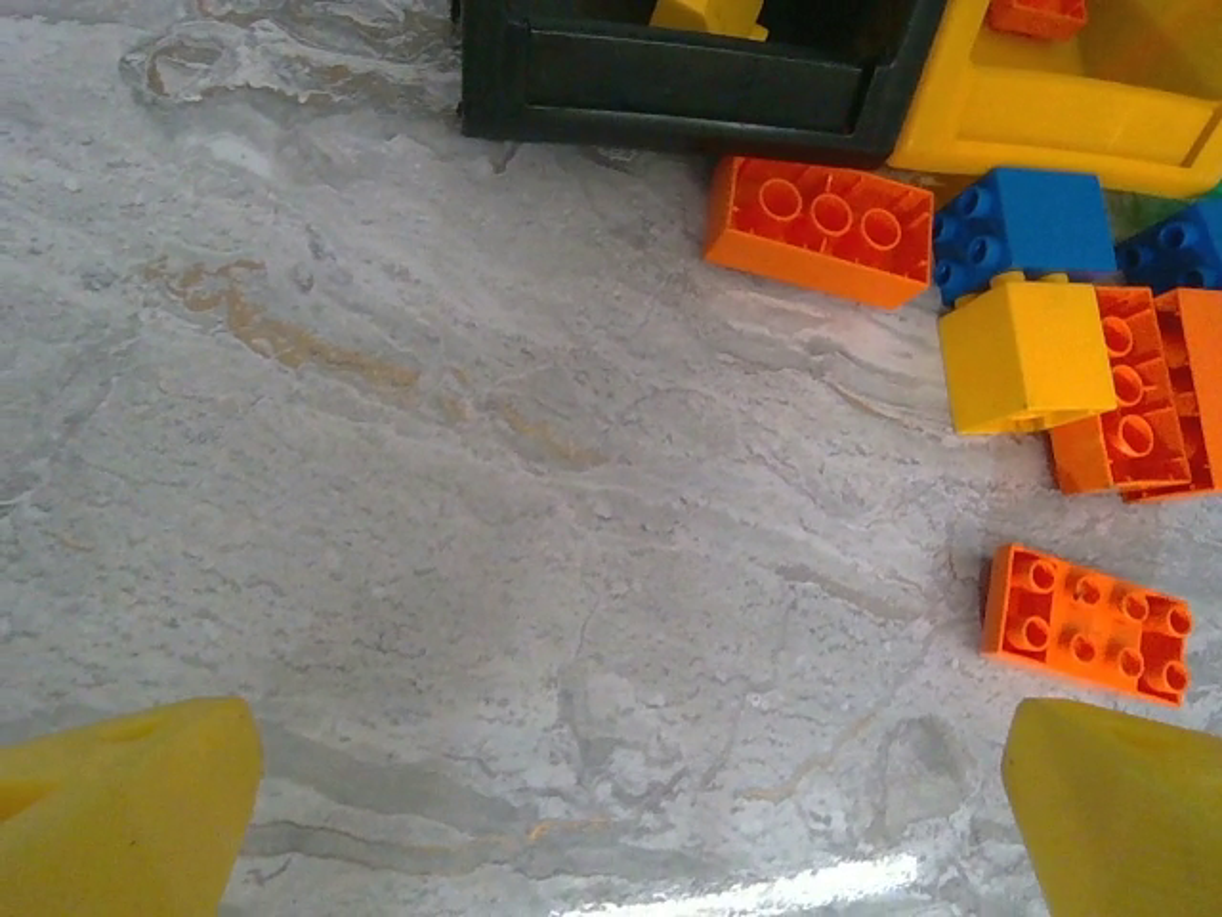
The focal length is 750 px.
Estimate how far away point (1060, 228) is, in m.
0.221
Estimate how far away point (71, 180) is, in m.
0.186
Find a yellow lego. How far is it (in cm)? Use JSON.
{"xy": [1024, 352], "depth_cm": 20.9}
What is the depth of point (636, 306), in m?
0.217
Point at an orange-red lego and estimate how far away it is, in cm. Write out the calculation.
Pixel: (1058, 619)
Endpoints: (1075, 678), (1103, 575)
Apparent size = √((1103 − 1075)² + (678 − 575)²) = 107 px
Real size ≈ 3.2 cm
Depth = focal length × real size / apparent size = 750 × 3.2 / 107 = 22.4 cm
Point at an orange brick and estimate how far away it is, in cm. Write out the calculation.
Pixel: (846, 234)
Endpoints: (711, 197), (931, 255)
Apparent size = √((931 − 711)² + (255 − 197)²) = 228 px
Real size ≈ 6.7 cm
Depth = focal length × real size / apparent size = 750 × 6.7 / 228 = 22.0 cm
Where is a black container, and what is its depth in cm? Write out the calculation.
Pixel: (566, 71)
Endpoints: (463, 84), (915, 84)
Apparent size = 915 − 463 = 452 px
Real size ≈ 11.8 cm
Depth = focal length × real size / apparent size = 750 × 11.8 / 452 = 19.6 cm
